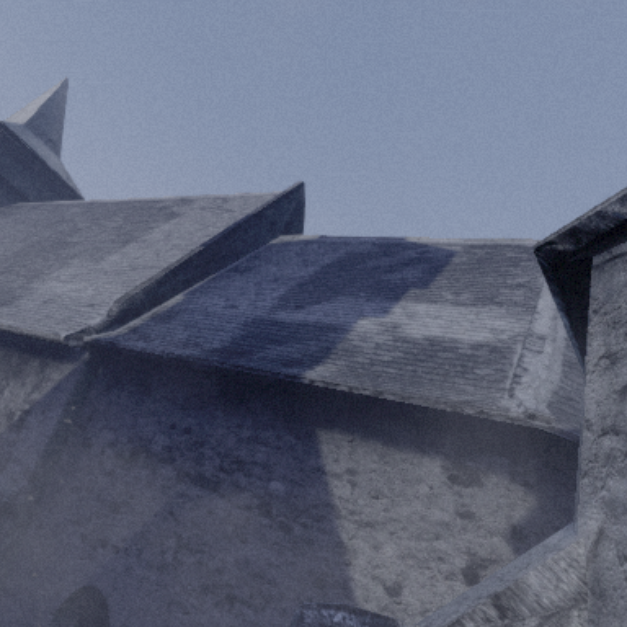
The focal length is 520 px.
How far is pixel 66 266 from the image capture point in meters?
10.9

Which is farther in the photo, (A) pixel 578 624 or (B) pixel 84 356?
(B) pixel 84 356

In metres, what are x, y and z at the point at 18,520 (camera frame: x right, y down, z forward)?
(-4.17, 2.92, 6.93)

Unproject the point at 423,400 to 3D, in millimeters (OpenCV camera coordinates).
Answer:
(1044, 854, 5318)

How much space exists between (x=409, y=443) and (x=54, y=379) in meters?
5.42

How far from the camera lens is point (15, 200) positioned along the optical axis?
19.2 m

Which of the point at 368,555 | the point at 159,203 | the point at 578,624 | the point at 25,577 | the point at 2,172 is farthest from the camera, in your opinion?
the point at 2,172

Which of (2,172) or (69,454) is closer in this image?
(69,454)

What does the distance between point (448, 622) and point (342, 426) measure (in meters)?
3.91

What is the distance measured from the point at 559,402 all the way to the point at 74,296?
789 centimetres

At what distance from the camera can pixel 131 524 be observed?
21.5 ft

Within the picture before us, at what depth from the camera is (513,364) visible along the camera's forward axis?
248 inches

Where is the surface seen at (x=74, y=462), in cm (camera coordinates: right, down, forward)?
(-354, 220, 733)

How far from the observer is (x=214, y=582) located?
5.87m

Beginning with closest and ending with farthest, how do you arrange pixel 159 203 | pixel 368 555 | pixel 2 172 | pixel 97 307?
1. pixel 368 555
2. pixel 97 307
3. pixel 159 203
4. pixel 2 172

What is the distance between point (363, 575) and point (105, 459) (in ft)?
12.9

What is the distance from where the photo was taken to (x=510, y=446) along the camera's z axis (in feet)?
18.1

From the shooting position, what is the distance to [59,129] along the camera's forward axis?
850 inches

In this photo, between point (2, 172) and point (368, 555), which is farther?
point (2, 172)

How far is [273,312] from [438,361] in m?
2.88

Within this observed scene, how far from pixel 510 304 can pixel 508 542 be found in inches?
143

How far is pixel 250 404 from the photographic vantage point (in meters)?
6.75

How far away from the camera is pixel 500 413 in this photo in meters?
5.01
